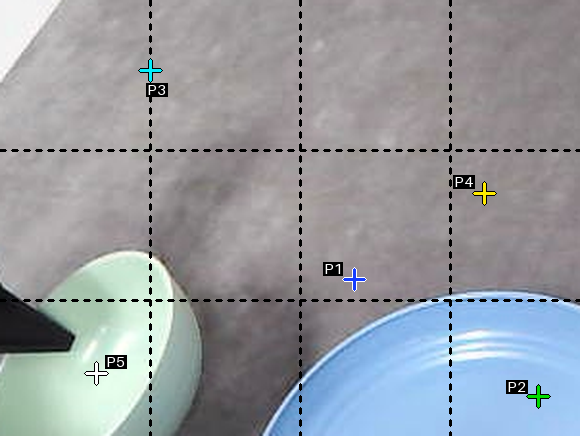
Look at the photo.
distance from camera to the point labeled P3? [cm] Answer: 76.3
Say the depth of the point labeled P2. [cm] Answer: 38.9
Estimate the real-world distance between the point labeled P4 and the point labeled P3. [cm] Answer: 37.8
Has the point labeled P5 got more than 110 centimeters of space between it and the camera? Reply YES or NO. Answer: NO
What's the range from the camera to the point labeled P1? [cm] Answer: 48.8
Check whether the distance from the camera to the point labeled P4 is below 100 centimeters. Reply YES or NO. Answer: YES
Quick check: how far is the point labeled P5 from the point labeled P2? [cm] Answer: 25.3
